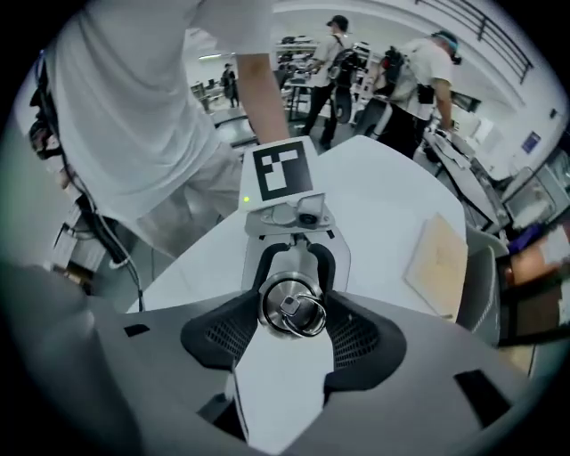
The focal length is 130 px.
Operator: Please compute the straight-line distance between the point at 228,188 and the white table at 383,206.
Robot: 0.480 metres
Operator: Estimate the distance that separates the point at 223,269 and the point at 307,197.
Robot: 0.220 metres
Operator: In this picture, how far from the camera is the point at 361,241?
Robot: 0.264 metres
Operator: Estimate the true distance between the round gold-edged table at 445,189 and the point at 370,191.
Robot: Not visible
